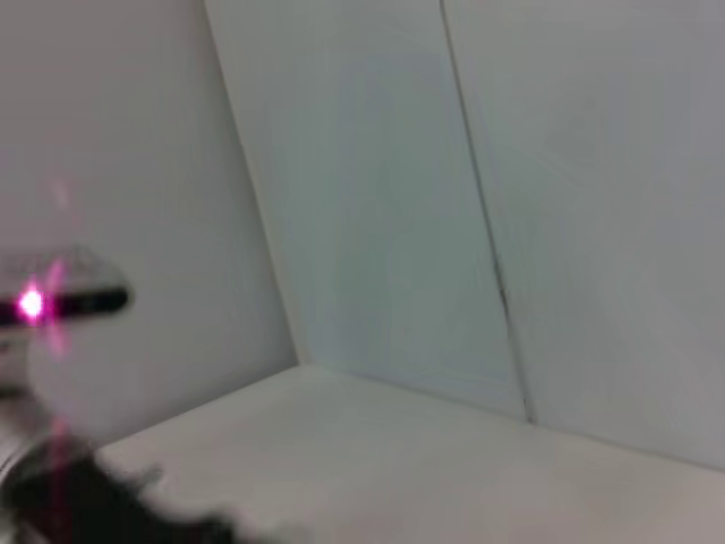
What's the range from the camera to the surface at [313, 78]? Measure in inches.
Estimated at 26.9 in.
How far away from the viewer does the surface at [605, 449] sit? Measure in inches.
I'd estimate 20.6 in.
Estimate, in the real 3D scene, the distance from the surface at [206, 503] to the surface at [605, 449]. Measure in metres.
Looks like 0.320 m.
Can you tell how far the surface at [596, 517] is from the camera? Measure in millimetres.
448 mm or so.
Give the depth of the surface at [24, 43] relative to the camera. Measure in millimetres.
That's 699 mm.
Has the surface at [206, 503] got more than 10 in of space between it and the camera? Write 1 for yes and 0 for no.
1
